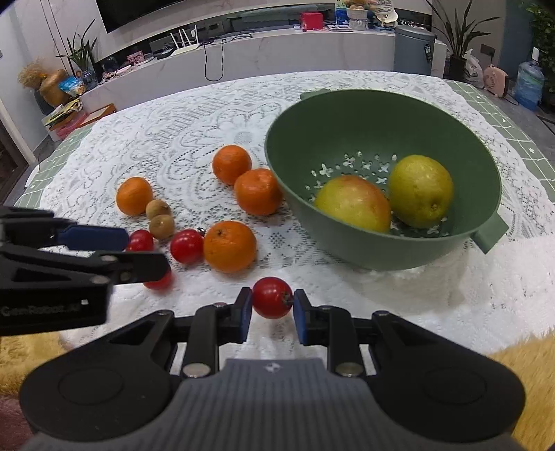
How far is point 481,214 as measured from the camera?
14.3 cm

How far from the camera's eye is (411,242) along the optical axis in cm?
12.7

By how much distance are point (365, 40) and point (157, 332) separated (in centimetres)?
180.0

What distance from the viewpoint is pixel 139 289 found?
225 millimetres

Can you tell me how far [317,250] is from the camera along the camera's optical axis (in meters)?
0.225

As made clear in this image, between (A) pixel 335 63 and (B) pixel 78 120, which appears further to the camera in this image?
(B) pixel 78 120

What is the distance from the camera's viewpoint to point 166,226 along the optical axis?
0.242 m

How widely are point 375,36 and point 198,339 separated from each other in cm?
181.0

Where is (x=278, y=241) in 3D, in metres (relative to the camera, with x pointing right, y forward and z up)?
(0.004, 0.236, -0.007)

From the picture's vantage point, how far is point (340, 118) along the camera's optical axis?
251 millimetres

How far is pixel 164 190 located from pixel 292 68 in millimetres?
1540

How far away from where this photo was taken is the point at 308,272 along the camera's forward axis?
0.213 m

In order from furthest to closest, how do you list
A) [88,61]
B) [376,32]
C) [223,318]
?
[88,61] → [376,32] → [223,318]

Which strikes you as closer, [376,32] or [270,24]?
[376,32]

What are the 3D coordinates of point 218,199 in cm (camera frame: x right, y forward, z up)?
(-6.1, 27.9, 3.8)

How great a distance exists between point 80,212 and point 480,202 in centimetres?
48.4

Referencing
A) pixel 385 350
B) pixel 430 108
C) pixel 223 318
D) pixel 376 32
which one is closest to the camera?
pixel 385 350

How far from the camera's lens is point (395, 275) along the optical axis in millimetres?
199

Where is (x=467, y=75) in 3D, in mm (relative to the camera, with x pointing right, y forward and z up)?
(1461, 1265, 1189)

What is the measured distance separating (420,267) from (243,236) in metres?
0.154

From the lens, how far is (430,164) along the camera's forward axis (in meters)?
0.181

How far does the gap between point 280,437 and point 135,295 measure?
0.232m

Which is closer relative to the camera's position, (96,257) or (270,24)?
(96,257)
